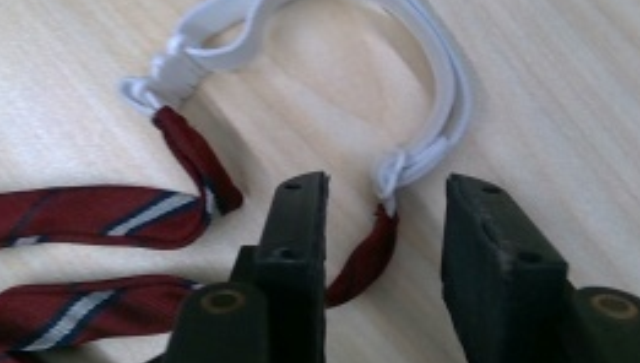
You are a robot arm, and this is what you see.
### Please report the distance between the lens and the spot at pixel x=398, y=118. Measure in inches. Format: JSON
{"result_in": 4.9}

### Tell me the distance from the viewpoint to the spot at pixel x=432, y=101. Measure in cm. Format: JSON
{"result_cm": 12.5}

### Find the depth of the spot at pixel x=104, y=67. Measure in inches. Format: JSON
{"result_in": 5.0}

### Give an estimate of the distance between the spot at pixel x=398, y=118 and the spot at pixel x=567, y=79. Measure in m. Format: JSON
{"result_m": 0.041}

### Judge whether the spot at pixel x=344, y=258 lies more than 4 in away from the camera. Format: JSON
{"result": true}

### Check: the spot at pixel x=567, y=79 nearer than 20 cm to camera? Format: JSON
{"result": true}

